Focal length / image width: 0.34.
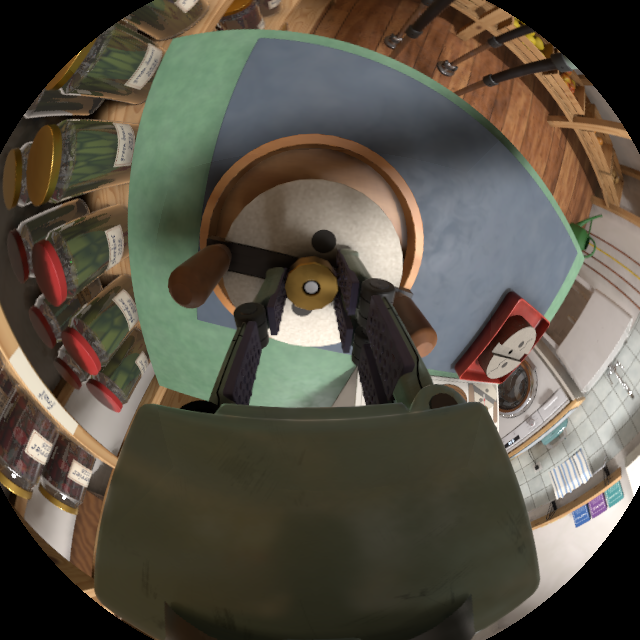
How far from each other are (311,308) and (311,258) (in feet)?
0.107

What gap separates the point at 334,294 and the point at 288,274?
0.031 metres

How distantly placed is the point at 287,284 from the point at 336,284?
30 millimetres

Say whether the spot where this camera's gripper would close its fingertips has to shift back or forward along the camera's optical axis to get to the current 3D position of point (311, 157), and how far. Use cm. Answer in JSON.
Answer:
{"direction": "forward", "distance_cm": 2.0}

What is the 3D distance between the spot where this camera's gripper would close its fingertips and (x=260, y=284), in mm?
42

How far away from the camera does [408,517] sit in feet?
0.071

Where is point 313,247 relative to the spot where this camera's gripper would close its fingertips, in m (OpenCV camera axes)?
(0.001, -0.030, 0.005)

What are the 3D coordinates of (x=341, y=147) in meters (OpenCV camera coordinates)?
(0.017, -0.133, 0.130)

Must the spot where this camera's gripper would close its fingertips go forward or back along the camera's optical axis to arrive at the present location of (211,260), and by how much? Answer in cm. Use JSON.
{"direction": "back", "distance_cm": 2.6}

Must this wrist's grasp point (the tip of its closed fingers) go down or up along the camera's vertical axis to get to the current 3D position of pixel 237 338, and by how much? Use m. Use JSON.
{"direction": "down", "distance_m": 0.024}

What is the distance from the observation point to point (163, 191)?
0.174m

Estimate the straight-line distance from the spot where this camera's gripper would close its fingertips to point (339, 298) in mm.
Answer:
18

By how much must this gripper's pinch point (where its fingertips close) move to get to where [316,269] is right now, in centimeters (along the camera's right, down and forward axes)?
(0.3, -1.3, -0.4)

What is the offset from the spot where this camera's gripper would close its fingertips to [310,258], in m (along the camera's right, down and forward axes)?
(-0.001, -0.021, 0.000)

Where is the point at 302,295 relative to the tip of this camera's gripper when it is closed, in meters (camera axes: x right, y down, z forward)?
(-0.006, 0.001, 0.006)

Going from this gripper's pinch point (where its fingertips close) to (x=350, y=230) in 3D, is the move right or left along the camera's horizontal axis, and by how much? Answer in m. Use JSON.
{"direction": "right", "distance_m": 0.024}

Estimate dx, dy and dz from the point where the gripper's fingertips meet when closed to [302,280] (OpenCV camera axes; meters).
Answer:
(-0.006, -0.008, 0.000)

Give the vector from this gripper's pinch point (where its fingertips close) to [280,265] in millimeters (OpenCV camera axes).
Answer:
(-21, -20, 11)

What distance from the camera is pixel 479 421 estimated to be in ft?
0.113

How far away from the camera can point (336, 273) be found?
0.138 meters
